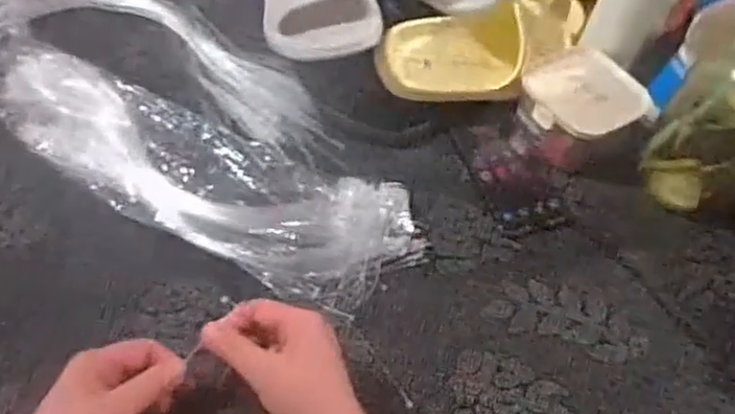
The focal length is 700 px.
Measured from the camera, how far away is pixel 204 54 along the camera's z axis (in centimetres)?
74.8

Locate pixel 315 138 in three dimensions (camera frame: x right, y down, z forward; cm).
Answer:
(-5.1, -6.8, 70.0)

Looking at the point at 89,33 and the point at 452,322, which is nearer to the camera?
the point at 452,322

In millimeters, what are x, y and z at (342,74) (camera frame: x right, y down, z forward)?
(-25, -136, 726)

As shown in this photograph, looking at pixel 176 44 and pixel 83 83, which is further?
pixel 176 44

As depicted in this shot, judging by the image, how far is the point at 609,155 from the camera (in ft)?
2.31

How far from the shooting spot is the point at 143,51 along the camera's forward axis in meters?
0.74

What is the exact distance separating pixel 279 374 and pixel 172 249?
183mm

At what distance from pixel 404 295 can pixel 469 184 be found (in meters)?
0.15

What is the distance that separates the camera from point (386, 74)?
0.69m

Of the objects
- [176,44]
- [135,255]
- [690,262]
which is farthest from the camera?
[176,44]

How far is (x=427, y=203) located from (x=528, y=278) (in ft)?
0.39

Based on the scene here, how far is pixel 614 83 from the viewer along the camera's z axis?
0.70 meters

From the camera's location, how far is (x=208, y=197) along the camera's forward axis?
635 mm

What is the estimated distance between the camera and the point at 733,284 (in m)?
0.65

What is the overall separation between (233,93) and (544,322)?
1.257ft

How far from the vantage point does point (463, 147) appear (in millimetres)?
710

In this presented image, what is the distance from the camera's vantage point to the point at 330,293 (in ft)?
1.93

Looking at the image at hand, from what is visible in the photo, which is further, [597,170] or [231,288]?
[597,170]

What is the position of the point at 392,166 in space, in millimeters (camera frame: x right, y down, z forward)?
(25, -39, 691)

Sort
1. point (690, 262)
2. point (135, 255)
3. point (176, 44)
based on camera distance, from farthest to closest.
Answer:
point (176, 44) → point (690, 262) → point (135, 255)

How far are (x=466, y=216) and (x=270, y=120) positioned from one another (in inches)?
8.61

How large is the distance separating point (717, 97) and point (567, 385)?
0.947 ft
